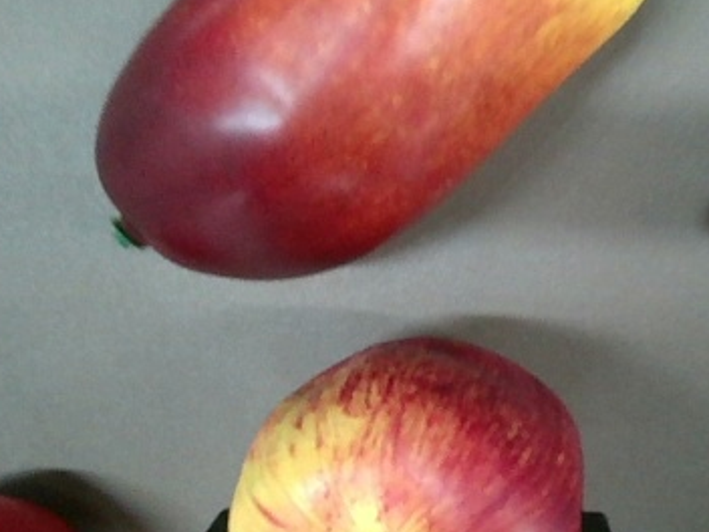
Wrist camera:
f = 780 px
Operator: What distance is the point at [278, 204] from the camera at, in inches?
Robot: 5.8 inches
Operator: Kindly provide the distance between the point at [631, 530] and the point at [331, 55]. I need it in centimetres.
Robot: 13.9 centimetres
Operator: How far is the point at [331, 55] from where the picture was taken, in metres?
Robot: 0.136 metres
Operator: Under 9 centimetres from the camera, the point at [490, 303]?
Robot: no
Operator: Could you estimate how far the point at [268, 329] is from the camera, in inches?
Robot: 8.1 inches
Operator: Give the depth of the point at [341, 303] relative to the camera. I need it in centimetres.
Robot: 20.1 centimetres
